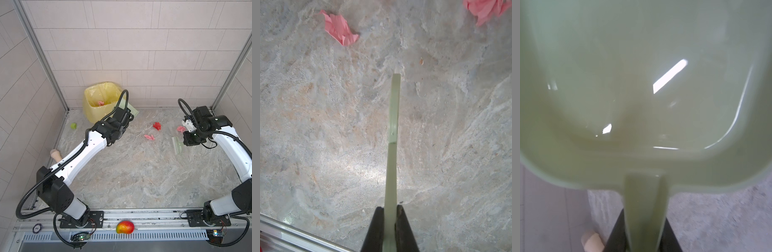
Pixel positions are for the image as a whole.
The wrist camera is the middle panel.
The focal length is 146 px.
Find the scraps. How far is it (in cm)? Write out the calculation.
Pixel: (340, 29)
Edges: (329, 33), (345, 19)
Size in pixels = √((345 − 329)² + (33 − 19)²) = 21 px
Actual size ≈ 3.9 cm
Distance = focal length × actual size ÷ size in pixels = 146 × 3.9 ÷ 21 = 27.1 cm
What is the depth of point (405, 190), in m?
0.296
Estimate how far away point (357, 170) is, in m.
0.308
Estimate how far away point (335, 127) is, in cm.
30.3
